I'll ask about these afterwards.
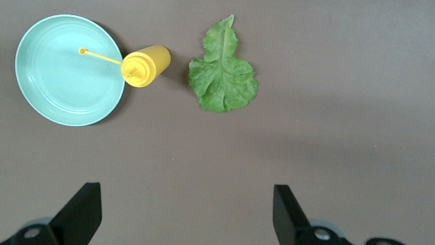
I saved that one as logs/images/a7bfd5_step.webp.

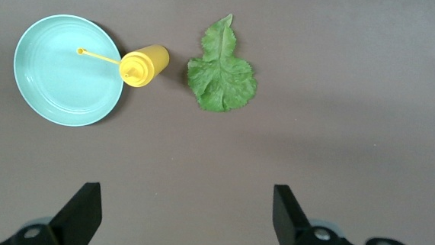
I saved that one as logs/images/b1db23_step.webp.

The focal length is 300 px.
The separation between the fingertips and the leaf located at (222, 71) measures 364 millimeters.
